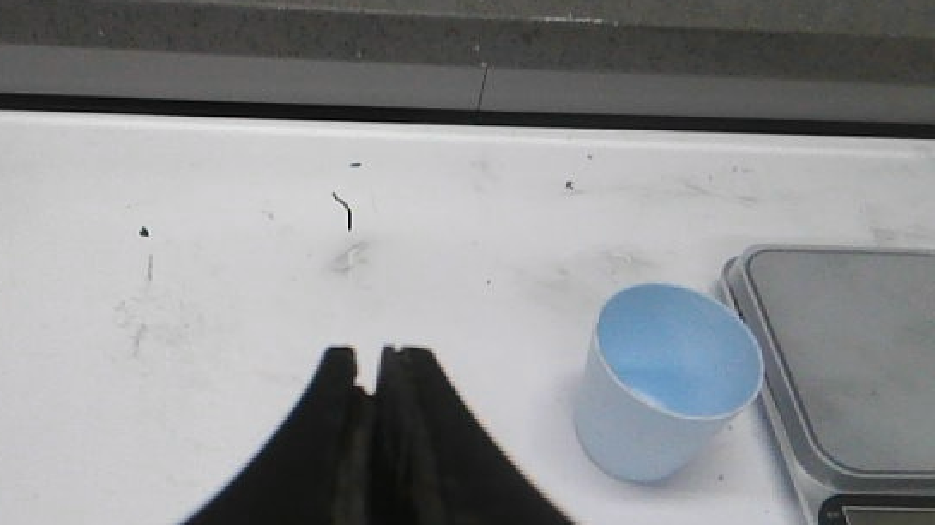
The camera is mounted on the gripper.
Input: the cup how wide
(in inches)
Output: 3.9 inches.
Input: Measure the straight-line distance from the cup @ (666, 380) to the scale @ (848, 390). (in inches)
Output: 3.4 inches.
